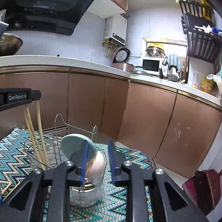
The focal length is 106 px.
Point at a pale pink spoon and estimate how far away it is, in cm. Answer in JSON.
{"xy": [99, 166], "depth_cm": 13.4}
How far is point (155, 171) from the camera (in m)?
0.064
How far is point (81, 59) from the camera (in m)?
1.102
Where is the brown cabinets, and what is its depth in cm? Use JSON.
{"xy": [95, 102], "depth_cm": 71.4}
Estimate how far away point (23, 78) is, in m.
0.356
